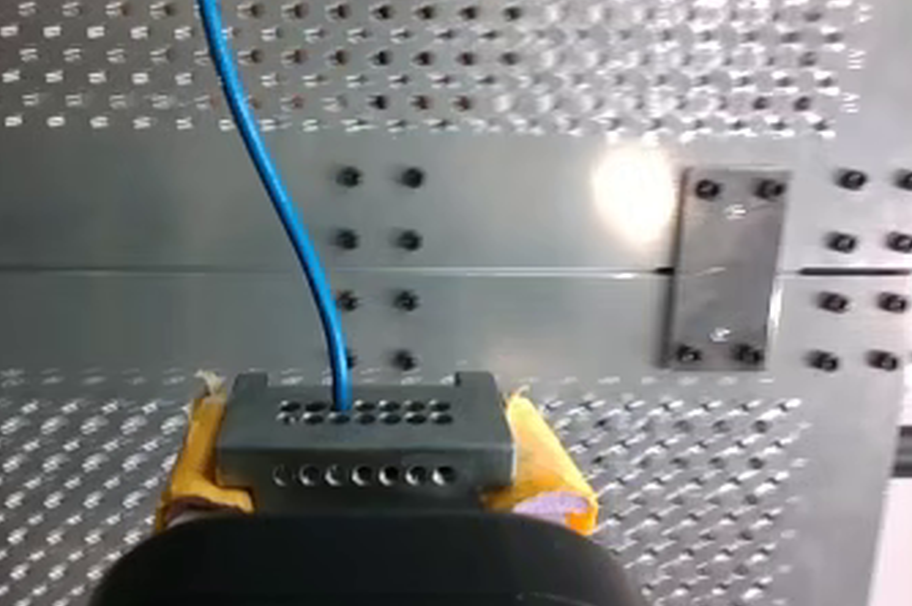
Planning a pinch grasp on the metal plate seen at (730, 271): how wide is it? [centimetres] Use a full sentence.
A grasp on the metal plate seen at (730, 271) requires a jaw opening of about 4.9 cm.
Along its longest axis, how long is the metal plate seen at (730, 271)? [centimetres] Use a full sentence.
At its longest, the metal plate seen at (730, 271) measures roughly 9.7 cm.
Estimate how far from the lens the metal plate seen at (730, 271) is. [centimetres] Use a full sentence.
The metal plate seen at (730, 271) has a depth from the camera of 40.0 cm.
